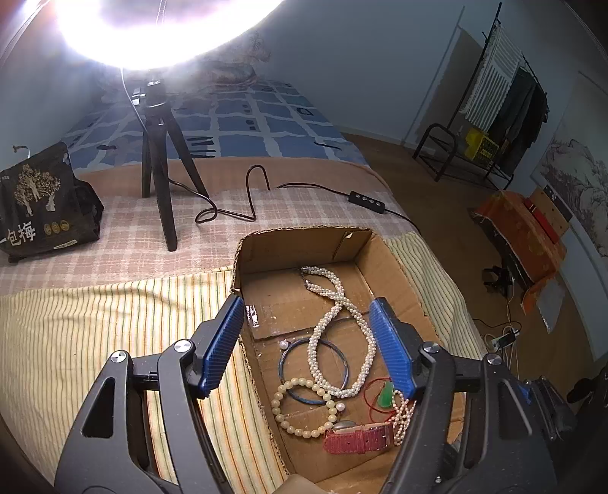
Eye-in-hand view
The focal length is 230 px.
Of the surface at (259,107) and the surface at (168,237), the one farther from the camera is the surface at (259,107).
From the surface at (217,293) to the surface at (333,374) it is 147 mm.
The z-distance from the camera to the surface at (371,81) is 1356 mm.
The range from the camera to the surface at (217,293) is 235 mm.
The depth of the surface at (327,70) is 1237 mm.
